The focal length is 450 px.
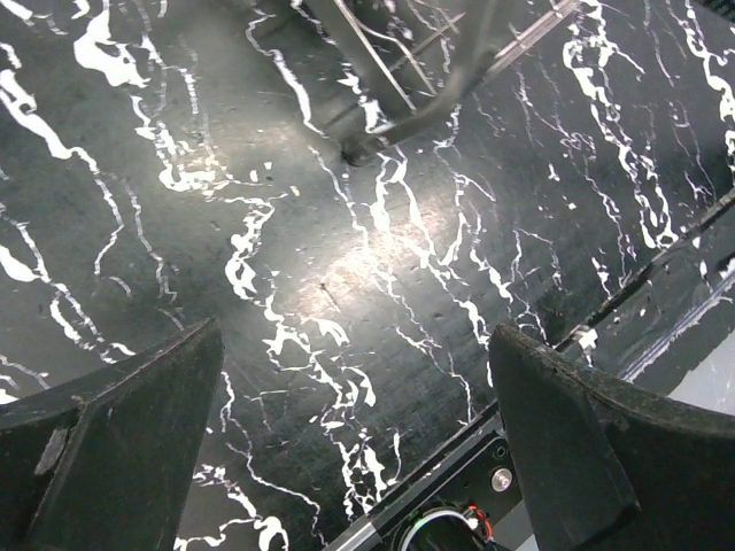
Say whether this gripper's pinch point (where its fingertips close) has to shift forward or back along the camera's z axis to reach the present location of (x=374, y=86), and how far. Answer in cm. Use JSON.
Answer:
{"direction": "forward", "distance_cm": 10.1}

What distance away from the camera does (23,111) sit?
0.807ft

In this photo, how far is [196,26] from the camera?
271 millimetres

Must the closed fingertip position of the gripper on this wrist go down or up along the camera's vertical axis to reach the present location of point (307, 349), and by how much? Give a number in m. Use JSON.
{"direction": "down", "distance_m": 0.031}

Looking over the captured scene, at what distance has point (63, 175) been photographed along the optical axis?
0.255 m

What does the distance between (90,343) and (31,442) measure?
0.235m

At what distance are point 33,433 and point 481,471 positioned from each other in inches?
14.76

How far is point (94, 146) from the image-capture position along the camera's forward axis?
0.850 feet

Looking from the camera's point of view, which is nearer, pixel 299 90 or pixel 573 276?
pixel 299 90

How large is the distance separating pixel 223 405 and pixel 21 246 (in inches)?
5.98

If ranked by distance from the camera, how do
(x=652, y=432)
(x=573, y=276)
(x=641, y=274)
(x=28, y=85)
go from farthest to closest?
(x=641, y=274) > (x=573, y=276) > (x=28, y=85) > (x=652, y=432)

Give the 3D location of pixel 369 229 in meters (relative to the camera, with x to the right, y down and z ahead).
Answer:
(0.007, -0.035, 0.322)

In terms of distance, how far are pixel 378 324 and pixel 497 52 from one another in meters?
0.210

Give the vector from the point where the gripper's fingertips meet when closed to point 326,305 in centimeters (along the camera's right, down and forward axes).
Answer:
(-2.1, 0.0, 16.8)

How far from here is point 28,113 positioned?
24.7 cm

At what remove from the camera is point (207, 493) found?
0.302 meters

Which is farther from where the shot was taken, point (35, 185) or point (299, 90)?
point (299, 90)

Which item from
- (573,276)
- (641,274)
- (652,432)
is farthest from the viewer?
(641,274)

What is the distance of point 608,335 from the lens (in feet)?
1.369

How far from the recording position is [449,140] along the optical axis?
1.106 ft

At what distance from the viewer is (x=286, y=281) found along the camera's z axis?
306mm

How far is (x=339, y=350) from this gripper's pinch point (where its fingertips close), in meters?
0.178

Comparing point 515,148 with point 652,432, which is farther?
point 515,148

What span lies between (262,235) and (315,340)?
0.081 meters

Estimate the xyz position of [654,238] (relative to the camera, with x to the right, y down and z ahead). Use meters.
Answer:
(0.278, -0.038, 0.421)

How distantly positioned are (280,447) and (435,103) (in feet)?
0.809

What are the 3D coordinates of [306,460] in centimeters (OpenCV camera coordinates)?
(-3.8, 13.1, 32.3)
